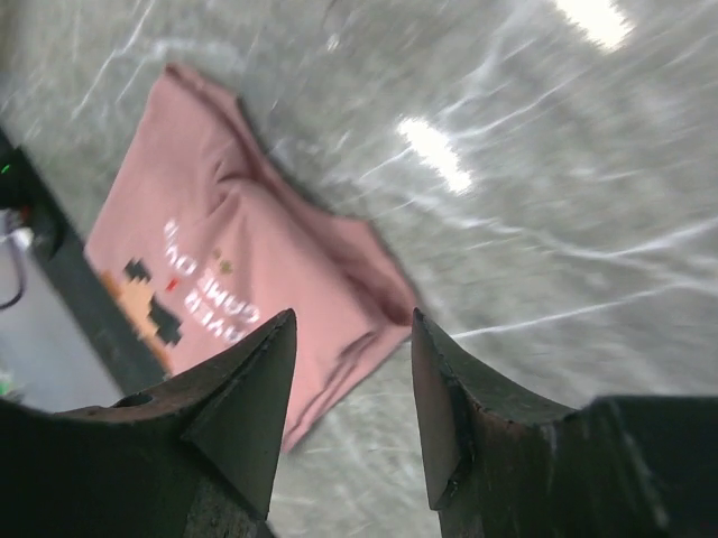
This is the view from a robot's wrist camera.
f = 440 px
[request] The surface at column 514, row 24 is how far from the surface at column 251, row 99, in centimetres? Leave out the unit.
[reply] 17.2
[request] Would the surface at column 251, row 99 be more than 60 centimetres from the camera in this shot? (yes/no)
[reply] no
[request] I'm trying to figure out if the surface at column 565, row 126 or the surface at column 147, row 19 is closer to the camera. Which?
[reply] surface at column 565, row 126
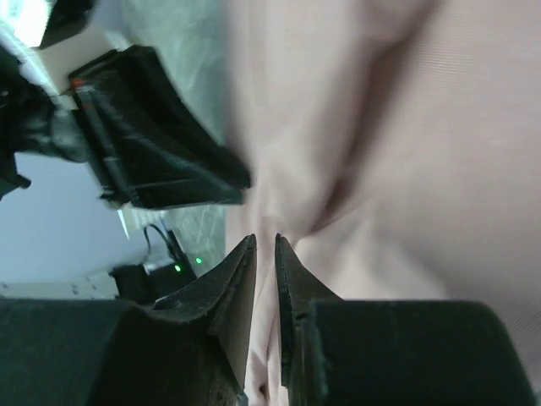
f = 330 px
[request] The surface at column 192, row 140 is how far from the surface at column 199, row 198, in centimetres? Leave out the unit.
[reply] 4.3
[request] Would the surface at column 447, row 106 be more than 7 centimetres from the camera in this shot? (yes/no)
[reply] yes
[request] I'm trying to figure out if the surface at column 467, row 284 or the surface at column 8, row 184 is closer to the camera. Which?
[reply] surface at column 467, row 284
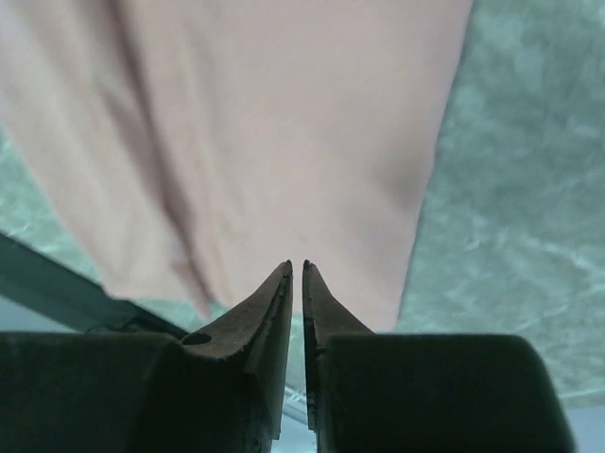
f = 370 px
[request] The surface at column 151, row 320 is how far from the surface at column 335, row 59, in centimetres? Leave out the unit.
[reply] 31.7
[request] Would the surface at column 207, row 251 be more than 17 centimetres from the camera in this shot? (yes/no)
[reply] yes
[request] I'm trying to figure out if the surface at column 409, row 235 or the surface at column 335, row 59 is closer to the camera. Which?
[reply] surface at column 335, row 59
